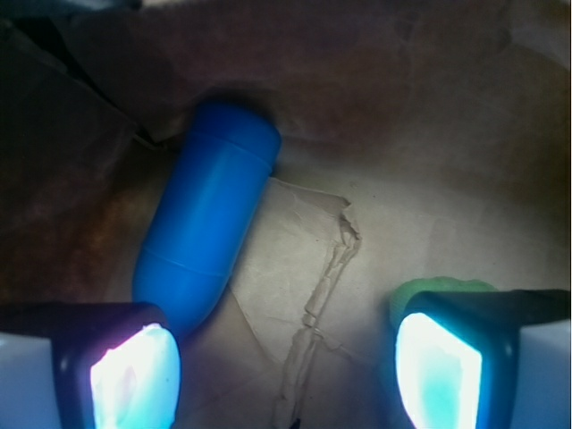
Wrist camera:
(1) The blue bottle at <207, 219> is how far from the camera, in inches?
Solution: The depth is 3.8in.
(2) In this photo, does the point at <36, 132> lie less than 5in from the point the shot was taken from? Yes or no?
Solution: Yes
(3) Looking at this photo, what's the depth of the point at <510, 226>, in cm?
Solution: Roughly 11.9cm from the viewpoint.
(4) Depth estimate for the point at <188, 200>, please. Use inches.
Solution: About 3.8in.
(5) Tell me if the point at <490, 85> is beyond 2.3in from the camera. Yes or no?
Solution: Yes
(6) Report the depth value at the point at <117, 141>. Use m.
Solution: Its depth is about 0.113m.
